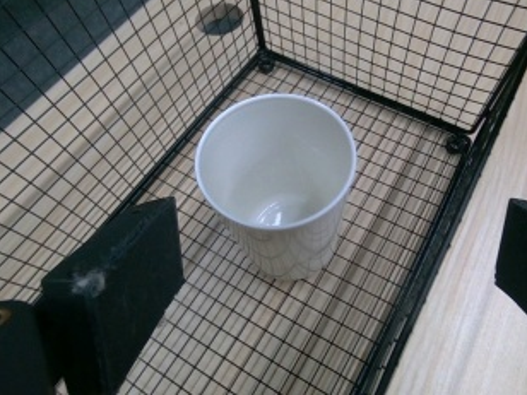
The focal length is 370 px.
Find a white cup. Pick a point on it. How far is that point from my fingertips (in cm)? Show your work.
Where the fingertips would meet: pixel (338, 214), depth ≈ 11.4 cm
White cup: pixel (279, 185), depth ≈ 26.2 cm
Forward = object depth - fingertip depth = 26.2 - 11.4 = 14.8 cm
Right of the fingertips ≈ -2.8 cm
Down from the fingertips ≈ -1.1 cm
Total distance = sqrt(forward^2 + right^2 + down^2) = sqrt(14.8^2 + (-2.8)^2 + (-1.1)^2) = 15.1 cm
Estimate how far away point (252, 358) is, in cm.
22.7
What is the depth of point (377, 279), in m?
0.250
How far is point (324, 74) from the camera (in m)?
0.328
